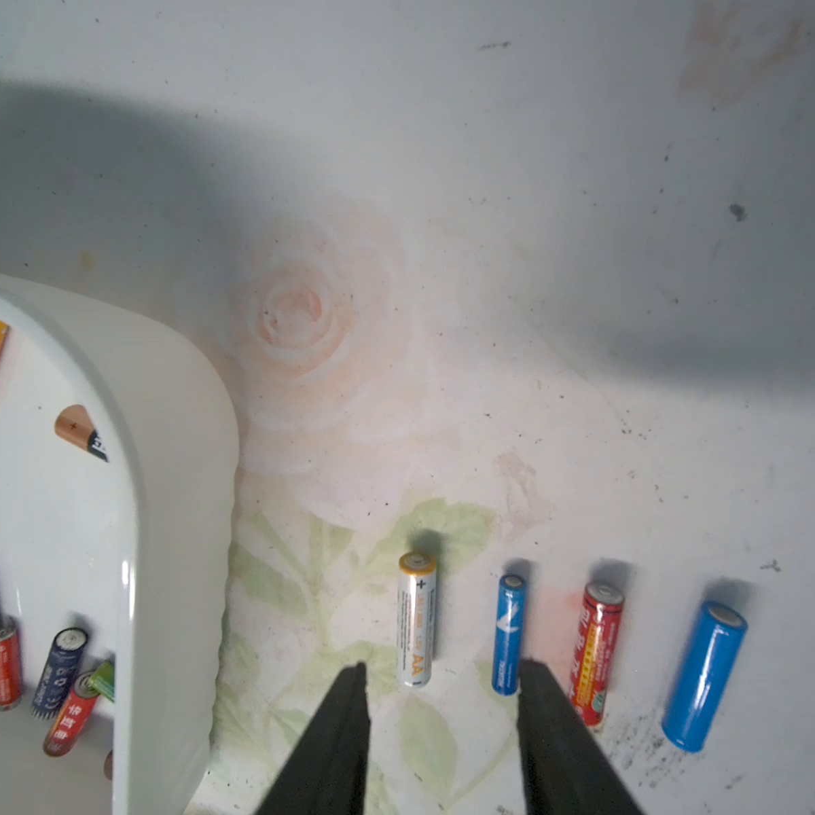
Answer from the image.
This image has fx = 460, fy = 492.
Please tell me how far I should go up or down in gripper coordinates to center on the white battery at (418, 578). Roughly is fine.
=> Down by 4 cm.
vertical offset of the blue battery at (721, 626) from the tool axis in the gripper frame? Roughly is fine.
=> Down by 4 cm.
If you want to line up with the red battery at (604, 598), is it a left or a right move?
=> Right.
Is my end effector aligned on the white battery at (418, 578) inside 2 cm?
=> No.
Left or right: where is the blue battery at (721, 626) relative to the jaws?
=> Right.
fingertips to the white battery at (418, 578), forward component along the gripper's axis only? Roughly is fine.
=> Approx. 6 cm.
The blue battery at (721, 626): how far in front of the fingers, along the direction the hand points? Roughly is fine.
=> Approx. 4 cm.
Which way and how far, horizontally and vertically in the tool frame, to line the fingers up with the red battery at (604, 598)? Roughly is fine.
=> Right by 6 cm, then down by 4 cm.
